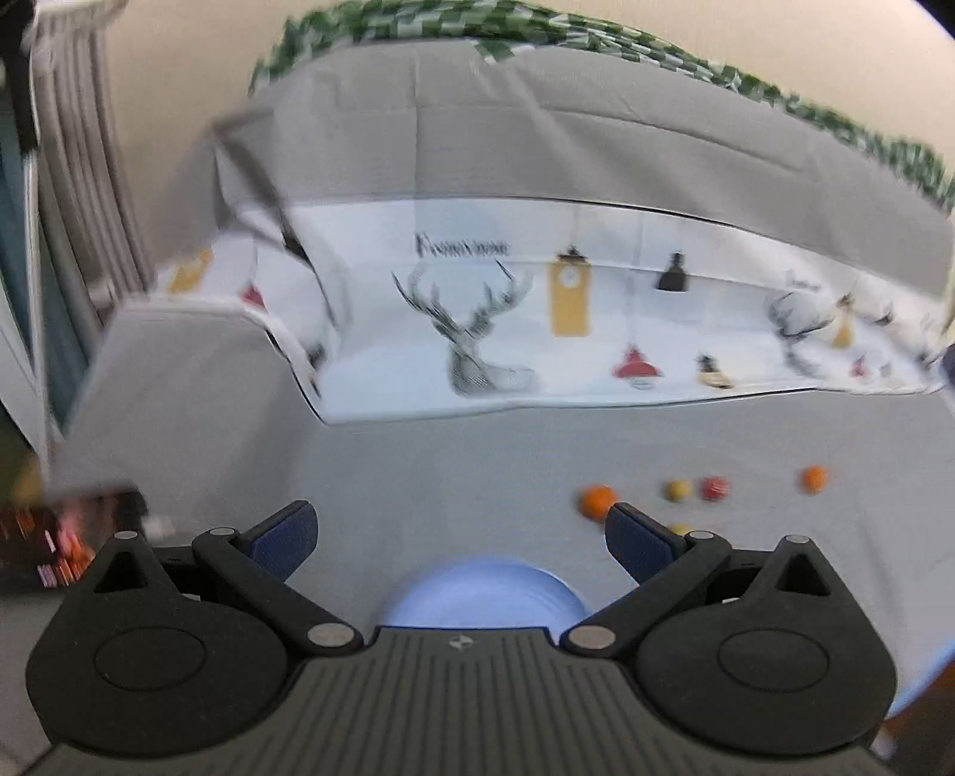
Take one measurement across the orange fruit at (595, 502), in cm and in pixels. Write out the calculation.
True span ≈ 4.1 cm
Endpoints: (585, 516), (608, 486)
Span in pixels = √((608 − 585)² + (516 − 486)²) = 38 px
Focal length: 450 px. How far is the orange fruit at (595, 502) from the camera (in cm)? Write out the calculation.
Depth = focal length × true span ÷ span in pixels = 450 × 4.1 ÷ 38 = 48.6 cm
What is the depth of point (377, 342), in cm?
58.8
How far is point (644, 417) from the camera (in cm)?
56.2
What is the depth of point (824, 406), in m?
0.58
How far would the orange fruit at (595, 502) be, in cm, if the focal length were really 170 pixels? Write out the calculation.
Depth = focal length × true span ÷ span in pixels = 170 × 4.1 ÷ 38 = 18.3 cm
